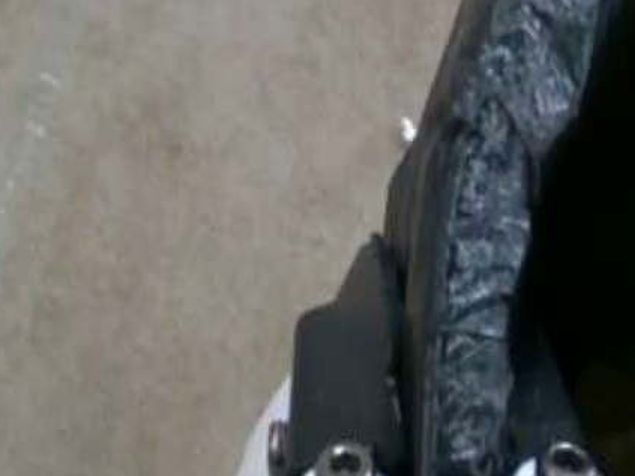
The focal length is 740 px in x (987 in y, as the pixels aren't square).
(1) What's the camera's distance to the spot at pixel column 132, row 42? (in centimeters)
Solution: 79.2 cm
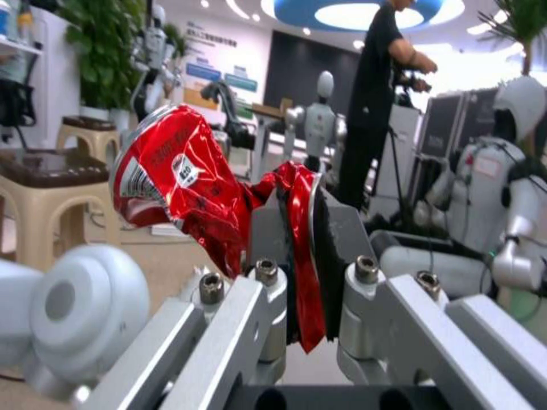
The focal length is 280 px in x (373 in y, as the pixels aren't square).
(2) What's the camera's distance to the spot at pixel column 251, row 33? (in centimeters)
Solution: 590.1 cm
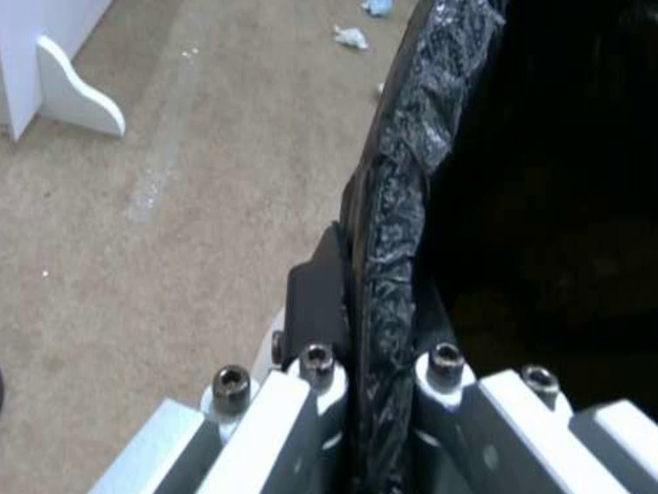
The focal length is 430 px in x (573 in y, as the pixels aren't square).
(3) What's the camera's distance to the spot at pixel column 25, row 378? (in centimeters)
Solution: 49.1 cm
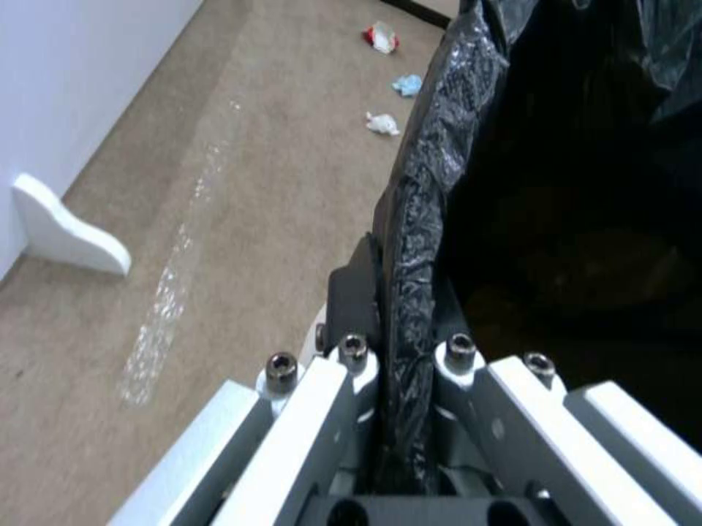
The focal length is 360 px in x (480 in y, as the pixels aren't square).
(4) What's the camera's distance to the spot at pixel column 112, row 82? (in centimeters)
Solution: 70.6 cm
